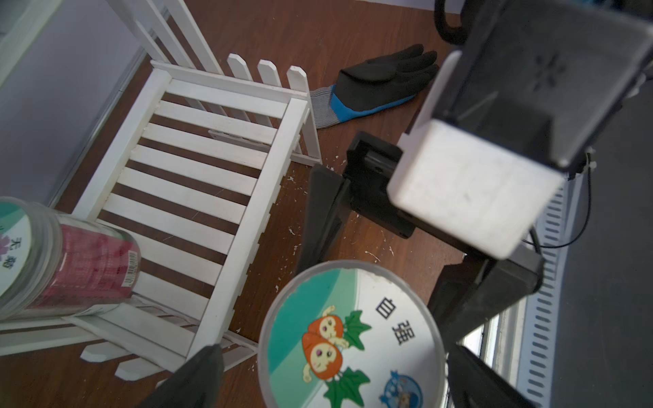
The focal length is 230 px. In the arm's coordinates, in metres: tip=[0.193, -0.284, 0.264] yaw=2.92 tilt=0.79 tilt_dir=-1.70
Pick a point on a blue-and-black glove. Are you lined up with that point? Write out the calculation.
Blue-and-black glove: at (375, 85)
Where the gripper would land if lowered vertically: (328, 350)
Gap right in the image ~ 0.067 m
Gap up in the image ~ 0.368 m
Image right, in the arm's axes = (cos(yaw), sin(yaw)) = (cos(2.92), sin(2.92)) = (-0.976, 0.220)
Image up, in the arm's axes = (-sin(yaw), cos(yaw)) = (-0.220, -0.976)
Move = gap right * image right + gap up * image up = 0.067 * (-0.976, 0.220) + 0.368 * (-0.220, -0.976) = (-0.146, -0.344) m
Goal = tip + move = (0.193, -0.284) + (-0.146, -0.344) = (0.047, -0.628) m
Length of the move = sqrt((-0.146)**2 + (-0.344)**2) = 0.374 m
Lined up (within 0.02 m)? 0.374 >= 0.02, so no
